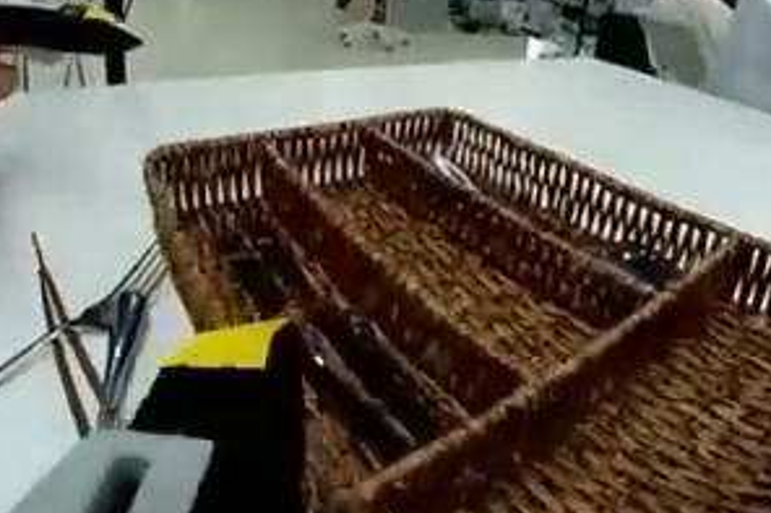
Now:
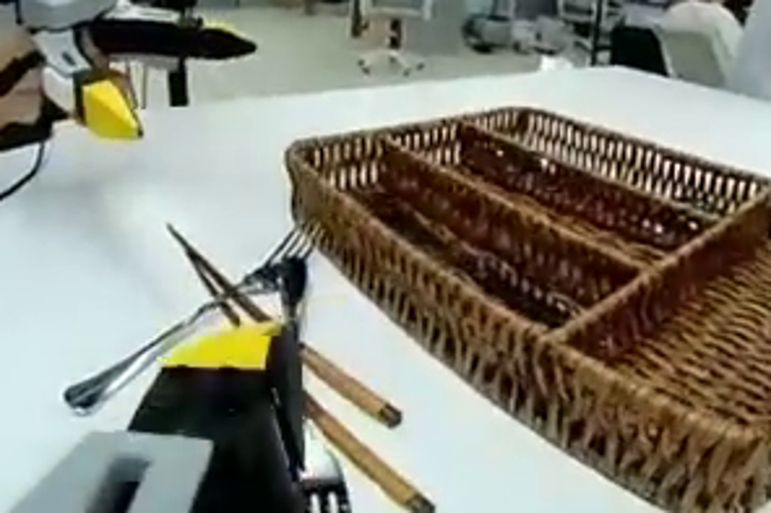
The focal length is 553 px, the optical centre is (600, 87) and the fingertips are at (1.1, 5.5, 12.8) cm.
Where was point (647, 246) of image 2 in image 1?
[561, 311]
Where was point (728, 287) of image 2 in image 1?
[660, 380]
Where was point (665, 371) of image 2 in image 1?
[550, 511]
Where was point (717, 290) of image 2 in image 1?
[645, 384]
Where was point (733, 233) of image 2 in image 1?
[675, 305]
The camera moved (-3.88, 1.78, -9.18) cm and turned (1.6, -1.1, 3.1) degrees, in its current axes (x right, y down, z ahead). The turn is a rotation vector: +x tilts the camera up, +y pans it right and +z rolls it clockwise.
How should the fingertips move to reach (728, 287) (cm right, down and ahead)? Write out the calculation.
In image 1: (660, 380)
Lens distortion: too large to triangulate
Depth by eye ≈ 31.9 cm
Right of the camera ≈ 7.9 cm
Down from the camera ≈ 12.4 cm
From the fingertips = (right, down, depth) − fingertips = (7.9, 12.4, 31.9) − (1.1, 5.5, 12.8) = (6.8, 6.9, 19.1) cm
If I closed now, would that point be between the fingertips? no
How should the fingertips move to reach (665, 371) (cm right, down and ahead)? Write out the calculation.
In image 1: (550, 511)
Lens distortion: too large to triangulate
Depth by eye ≈ 23.8 cm
Right of the camera ≈ 3.1 cm
Down from the camera ≈ 13.6 cm
From the fingertips = (right, down, depth) − fingertips = (3.1, 13.6, 23.8) − (1.1, 5.5, 12.8) = (2.0, 8.1, 11.0) cm
If I closed now, would that point be between the fingertips? no
